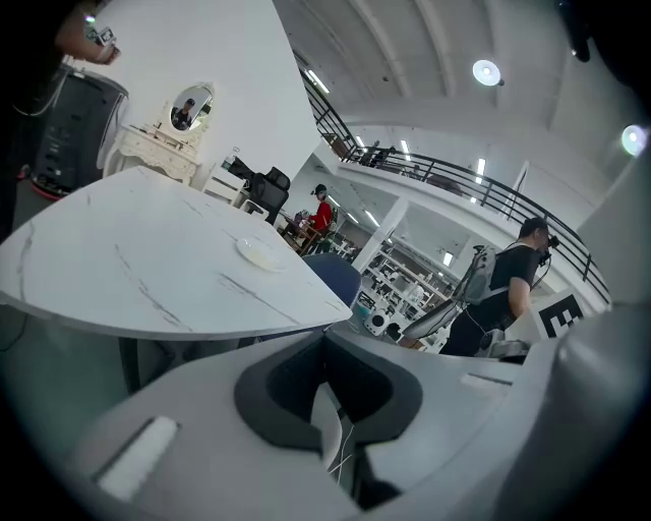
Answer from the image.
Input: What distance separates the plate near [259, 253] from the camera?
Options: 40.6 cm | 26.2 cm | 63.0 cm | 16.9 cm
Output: 40.6 cm
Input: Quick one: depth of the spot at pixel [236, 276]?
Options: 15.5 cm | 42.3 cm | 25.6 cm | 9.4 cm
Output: 25.6 cm
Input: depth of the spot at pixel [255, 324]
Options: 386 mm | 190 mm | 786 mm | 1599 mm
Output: 190 mm
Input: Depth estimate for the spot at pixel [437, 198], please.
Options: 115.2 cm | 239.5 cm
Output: 239.5 cm
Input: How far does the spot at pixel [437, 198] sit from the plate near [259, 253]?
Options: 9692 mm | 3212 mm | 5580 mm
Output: 3212 mm
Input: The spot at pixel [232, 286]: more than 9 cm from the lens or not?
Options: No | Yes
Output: Yes
